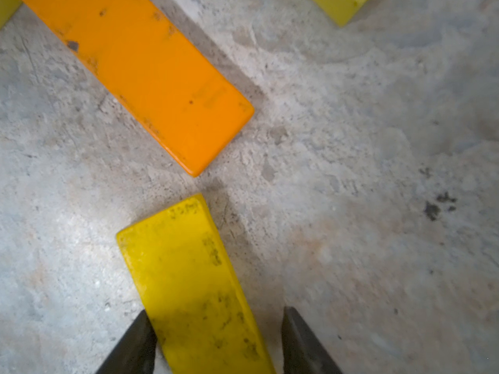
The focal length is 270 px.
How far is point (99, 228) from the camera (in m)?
0.101
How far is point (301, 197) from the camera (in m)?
0.099
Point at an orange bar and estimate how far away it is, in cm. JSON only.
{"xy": [190, 108], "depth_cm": 8.4}
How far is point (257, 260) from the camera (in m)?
0.099
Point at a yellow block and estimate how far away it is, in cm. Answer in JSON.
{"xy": [171, 247], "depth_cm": 8.3}
